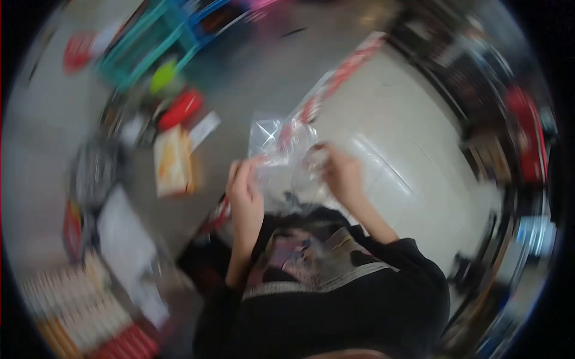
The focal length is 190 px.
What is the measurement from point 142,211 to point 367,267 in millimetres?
672

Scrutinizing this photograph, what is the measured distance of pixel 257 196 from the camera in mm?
283

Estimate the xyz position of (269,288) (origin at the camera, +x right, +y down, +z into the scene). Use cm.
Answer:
(-1.4, 13.8, 20.9)

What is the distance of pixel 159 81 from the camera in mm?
458

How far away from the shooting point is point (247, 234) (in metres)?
0.280

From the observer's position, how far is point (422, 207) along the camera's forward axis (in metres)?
1.130

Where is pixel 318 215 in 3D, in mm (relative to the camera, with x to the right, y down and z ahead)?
(95, 89, 459)

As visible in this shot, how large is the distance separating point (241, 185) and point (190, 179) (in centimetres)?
29.8

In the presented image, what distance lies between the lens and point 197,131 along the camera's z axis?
53.0 cm

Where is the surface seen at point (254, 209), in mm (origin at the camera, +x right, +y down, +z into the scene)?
(-39, 44, 277)

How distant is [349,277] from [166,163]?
1.711 ft

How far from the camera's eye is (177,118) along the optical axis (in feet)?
1.718

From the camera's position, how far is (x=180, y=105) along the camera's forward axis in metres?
0.498

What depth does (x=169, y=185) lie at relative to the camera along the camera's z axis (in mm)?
461

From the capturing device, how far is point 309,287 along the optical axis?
0.209m
